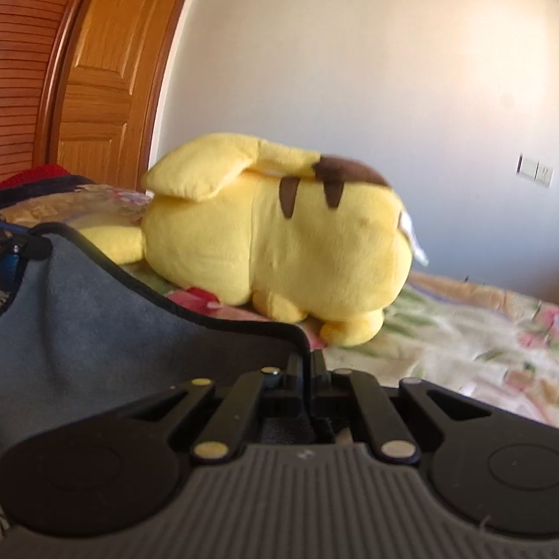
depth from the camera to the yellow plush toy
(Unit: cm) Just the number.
36

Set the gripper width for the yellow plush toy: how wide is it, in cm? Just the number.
21

